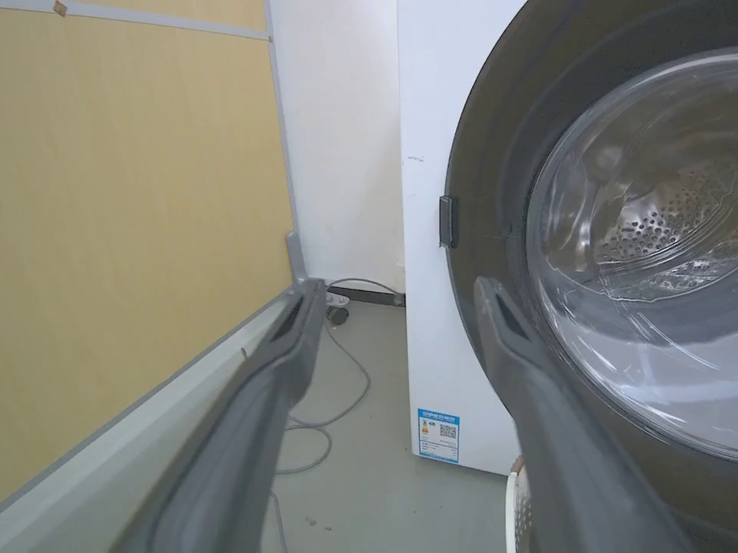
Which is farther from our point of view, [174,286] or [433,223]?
[174,286]

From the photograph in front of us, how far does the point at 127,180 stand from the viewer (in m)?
0.711

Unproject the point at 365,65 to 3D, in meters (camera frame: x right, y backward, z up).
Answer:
(-0.010, -0.908, 0.517)

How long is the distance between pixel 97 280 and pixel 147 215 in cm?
14.8

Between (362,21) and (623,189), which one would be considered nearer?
(623,189)

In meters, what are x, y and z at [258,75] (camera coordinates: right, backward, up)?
(-0.270, -0.934, 0.494)

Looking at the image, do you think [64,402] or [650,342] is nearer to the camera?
[650,342]

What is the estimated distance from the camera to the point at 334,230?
1.154m

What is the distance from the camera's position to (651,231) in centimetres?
40.7

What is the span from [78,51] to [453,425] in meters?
0.830

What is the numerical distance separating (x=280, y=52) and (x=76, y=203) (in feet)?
2.030

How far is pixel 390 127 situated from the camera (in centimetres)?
94.2

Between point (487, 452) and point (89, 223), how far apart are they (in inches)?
30.08

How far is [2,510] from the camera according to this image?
2.048ft

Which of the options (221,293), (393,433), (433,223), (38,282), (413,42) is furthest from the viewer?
(221,293)

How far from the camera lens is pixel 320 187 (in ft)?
3.625

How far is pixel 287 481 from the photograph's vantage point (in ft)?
2.274

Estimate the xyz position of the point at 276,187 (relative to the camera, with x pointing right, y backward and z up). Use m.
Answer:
(-0.256, -1.073, 0.250)

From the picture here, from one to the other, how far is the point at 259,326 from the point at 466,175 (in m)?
0.879

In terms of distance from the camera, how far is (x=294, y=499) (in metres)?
0.663

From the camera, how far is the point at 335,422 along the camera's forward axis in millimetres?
805

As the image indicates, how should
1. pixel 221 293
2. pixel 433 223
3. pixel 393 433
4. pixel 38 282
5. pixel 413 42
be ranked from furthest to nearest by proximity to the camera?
pixel 221 293
pixel 393 433
pixel 38 282
pixel 433 223
pixel 413 42

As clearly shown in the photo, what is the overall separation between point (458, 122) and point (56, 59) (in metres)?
0.615
